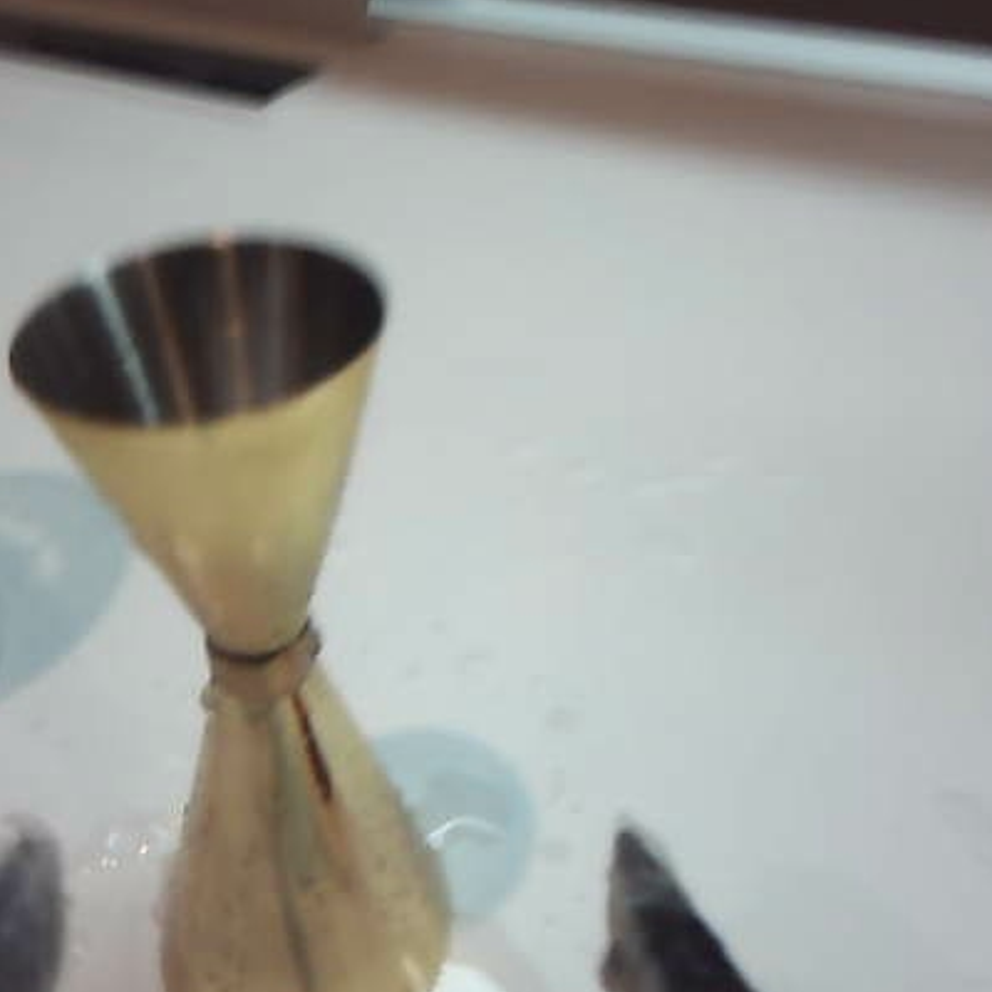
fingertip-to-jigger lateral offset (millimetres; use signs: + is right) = -23
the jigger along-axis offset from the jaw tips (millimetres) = 61
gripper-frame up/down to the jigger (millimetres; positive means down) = -12
